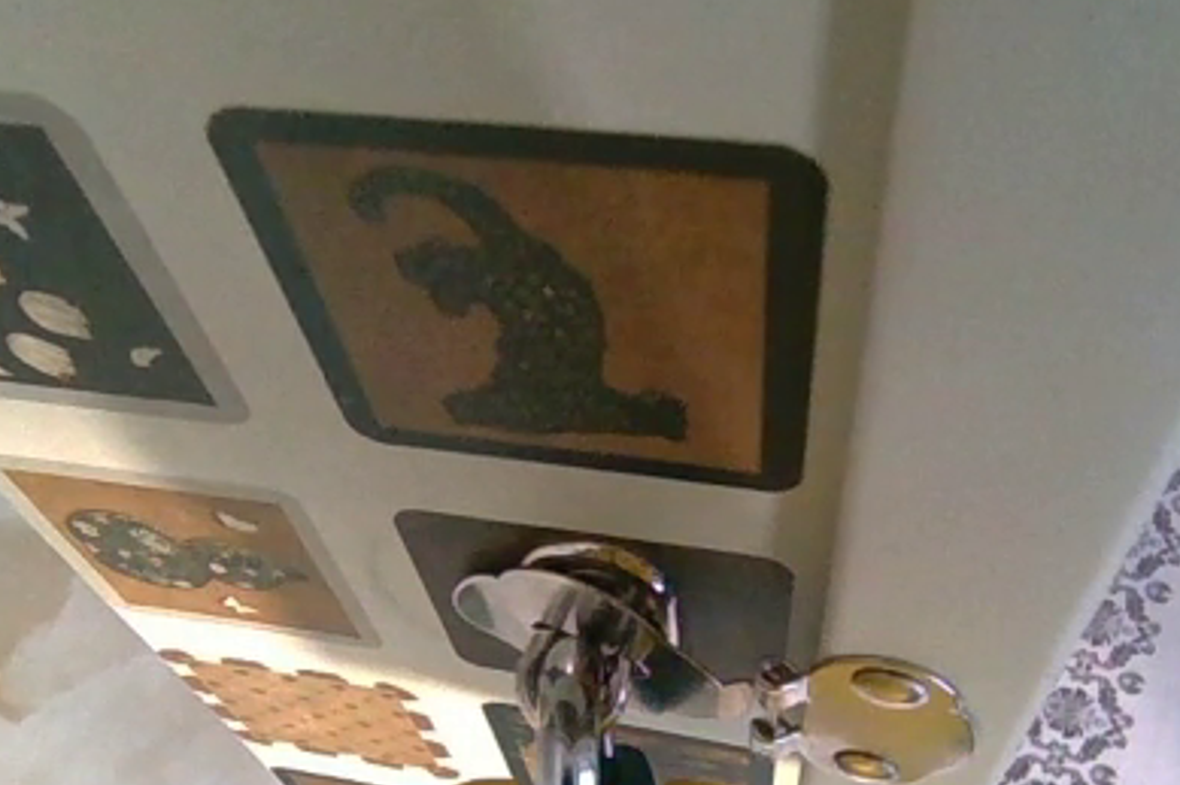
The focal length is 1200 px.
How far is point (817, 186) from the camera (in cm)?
4.9
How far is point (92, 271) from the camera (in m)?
0.068
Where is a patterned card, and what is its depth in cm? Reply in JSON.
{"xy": [514, 292], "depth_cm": 5.9}
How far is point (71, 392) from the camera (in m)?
0.082
